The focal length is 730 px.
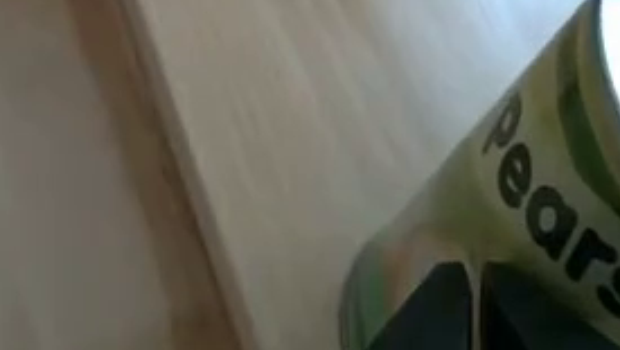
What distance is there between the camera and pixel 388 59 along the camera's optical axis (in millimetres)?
209

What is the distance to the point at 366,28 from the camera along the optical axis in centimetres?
21.2

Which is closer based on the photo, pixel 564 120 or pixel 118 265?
pixel 564 120

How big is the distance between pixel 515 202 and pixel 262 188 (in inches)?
3.31

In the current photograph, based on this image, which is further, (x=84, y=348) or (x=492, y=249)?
(x=84, y=348)

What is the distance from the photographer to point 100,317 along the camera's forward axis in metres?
0.196

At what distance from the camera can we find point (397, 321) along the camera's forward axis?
8.4 cm

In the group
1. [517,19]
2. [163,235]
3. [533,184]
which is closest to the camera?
[533,184]

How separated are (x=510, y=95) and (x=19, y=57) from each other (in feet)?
0.530

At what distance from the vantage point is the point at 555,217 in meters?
0.096

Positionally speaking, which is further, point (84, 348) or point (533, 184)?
point (84, 348)

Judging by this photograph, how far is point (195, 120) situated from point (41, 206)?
54 millimetres

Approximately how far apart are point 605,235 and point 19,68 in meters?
0.184

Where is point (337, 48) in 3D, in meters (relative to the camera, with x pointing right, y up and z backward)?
(0.008, 0.035, -0.205)

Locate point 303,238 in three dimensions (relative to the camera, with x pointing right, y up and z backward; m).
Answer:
(-0.001, -0.015, -0.174)

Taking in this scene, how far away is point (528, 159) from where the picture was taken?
3.99 inches

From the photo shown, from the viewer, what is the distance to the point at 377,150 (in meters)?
0.193

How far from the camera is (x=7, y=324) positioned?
0.189 m

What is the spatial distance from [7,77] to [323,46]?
0.090 meters

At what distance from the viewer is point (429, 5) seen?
0.225 metres

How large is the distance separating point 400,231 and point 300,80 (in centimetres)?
6.7

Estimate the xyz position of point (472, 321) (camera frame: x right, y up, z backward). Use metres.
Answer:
(0.020, -0.018, -0.090)

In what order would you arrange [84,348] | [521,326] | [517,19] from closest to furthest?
1. [521,326]
2. [84,348]
3. [517,19]
